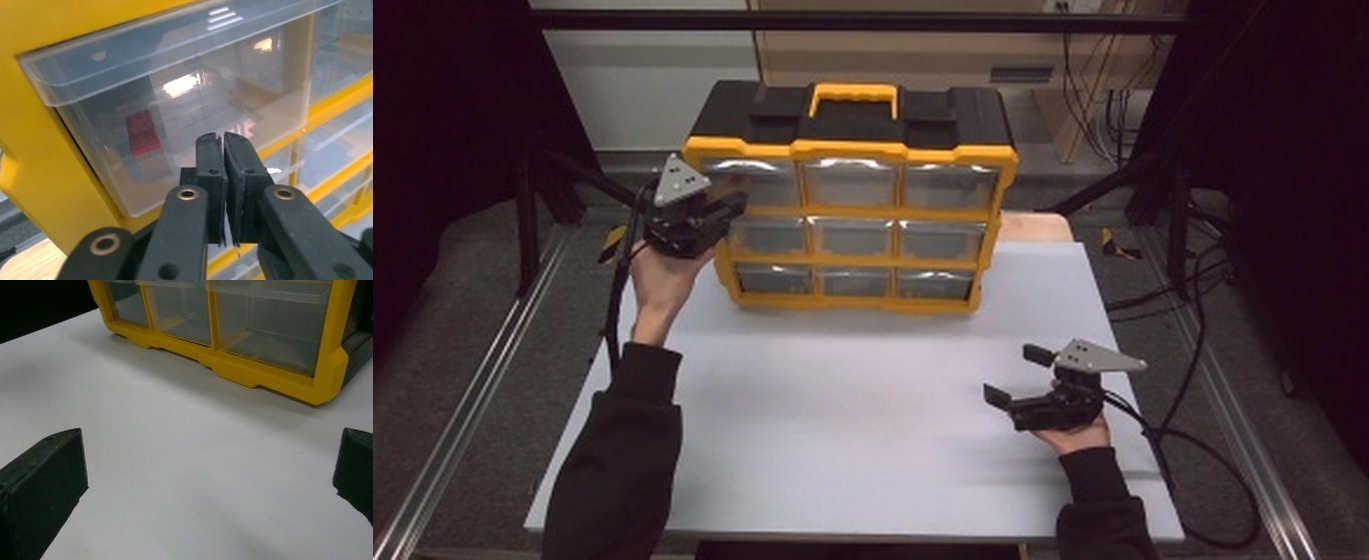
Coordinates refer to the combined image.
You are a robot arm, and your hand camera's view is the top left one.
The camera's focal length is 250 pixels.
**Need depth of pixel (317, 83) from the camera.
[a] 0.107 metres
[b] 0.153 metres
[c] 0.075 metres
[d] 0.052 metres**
b

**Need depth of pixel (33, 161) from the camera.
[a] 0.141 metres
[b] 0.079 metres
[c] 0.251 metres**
b

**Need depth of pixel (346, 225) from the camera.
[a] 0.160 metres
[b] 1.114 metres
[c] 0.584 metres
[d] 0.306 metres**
d

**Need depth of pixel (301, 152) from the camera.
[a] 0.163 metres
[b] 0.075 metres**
a

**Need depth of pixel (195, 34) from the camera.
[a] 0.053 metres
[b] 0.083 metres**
b

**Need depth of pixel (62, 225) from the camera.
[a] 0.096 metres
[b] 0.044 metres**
a

